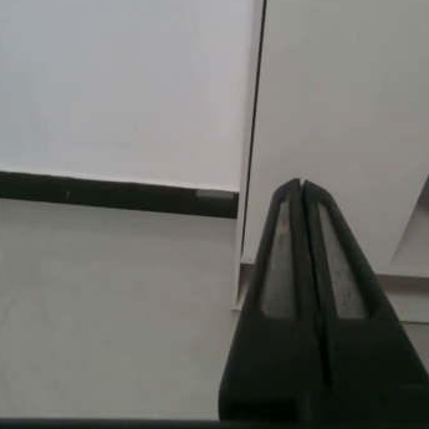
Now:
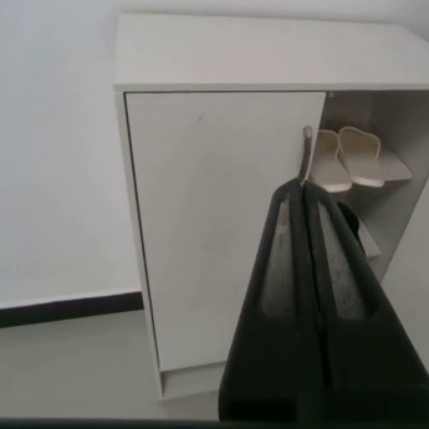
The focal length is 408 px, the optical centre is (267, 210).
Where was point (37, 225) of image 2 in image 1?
[133, 69]
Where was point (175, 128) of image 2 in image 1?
out of view
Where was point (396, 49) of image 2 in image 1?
out of view
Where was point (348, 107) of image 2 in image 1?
out of view
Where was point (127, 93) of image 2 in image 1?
out of view
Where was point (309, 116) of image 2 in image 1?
out of view
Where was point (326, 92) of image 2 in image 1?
out of view
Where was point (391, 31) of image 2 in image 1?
out of view
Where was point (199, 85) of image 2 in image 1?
out of view
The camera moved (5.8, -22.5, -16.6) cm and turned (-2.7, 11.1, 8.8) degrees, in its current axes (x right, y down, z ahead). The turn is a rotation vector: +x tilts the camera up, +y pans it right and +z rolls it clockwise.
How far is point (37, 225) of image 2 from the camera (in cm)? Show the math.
Match in image 1: (133, 69)
Lens distortion: small
Without the rotation = (133, 69) rotated by (2.7, -11.1, -8.8) degrees = (10, 64)
Parallax in y = 64 - 225 = -161 px
Pixels from centre = 64 - 210 = -146 px
Depth = (focal length * move down - pixels from centre * move ahead) / parallax = (408 * (-22.5) - (-146) * (-16.6)) / (-161) = (-9180 - 2423.6) / (-161) = -11603.6 / (-161) = 72.1 cm
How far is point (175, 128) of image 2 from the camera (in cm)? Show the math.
Match in image 1: out of view, so can't triangulate
Estimated depth: about 40.0 cm
